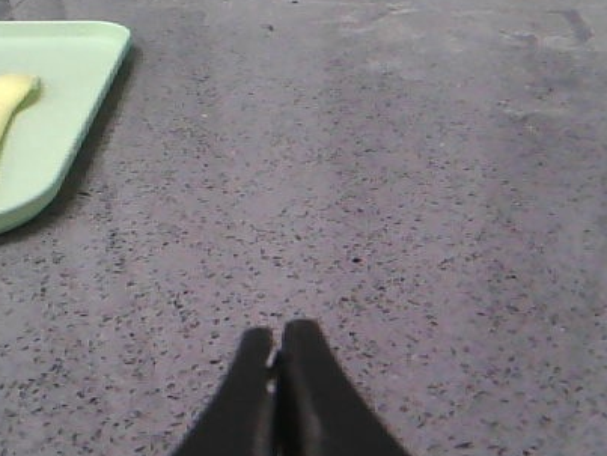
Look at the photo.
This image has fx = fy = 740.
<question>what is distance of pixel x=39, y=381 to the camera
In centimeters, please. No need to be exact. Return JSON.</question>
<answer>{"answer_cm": 22}</answer>
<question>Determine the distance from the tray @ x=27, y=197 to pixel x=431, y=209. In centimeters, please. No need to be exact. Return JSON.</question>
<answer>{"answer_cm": 16}</answer>
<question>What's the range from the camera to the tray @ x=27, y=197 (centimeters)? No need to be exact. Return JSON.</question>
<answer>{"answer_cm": 29}</answer>
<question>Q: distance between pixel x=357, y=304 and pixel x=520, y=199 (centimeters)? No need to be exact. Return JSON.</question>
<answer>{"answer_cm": 10}</answer>
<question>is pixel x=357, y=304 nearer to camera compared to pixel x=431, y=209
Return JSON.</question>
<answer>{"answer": true}</answer>
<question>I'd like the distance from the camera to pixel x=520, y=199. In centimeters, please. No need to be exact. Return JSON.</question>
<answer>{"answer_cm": 32}</answer>
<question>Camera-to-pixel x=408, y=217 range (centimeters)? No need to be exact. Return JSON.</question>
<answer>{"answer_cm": 31}</answer>
